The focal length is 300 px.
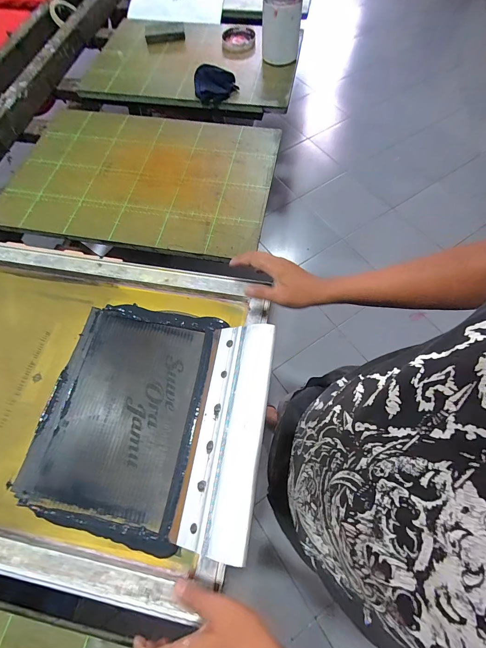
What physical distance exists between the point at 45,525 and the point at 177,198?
61.1cm

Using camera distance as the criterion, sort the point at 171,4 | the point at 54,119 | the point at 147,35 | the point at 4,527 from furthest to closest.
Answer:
the point at 171,4 > the point at 147,35 > the point at 54,119 > the point at 4,527

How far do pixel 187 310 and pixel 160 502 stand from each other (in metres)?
0.300

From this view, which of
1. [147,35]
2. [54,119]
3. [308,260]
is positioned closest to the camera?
[54,119]

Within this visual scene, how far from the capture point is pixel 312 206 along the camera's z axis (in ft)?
5.960

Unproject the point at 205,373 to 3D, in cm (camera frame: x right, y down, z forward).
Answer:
(-6.1, 8.0, 48.4)

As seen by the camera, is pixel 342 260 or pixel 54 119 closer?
pixel 54 119

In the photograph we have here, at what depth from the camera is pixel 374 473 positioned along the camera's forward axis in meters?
0.247

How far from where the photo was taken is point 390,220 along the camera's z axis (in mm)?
1759

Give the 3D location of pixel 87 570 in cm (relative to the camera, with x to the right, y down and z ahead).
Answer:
(-19.2, 30.3, 37.4)

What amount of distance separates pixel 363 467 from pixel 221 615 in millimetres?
216

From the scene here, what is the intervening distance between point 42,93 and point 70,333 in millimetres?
753

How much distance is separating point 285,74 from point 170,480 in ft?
3.244

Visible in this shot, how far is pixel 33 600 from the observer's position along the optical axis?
39.9 centimetres

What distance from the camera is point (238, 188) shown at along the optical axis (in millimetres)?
675

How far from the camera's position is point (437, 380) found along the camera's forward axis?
9.36 inches

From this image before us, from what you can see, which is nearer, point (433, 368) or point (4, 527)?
point (433, 368)

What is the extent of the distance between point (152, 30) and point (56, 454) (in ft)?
3.820

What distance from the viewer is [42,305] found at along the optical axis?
1.819 feet

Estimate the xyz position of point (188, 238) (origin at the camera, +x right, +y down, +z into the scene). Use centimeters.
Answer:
(-11.2, -17.5, 61.9)

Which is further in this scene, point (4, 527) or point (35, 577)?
point (4, 527)

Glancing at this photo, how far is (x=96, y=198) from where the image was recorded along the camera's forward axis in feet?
2.188

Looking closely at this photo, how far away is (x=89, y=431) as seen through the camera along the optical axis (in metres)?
0.461
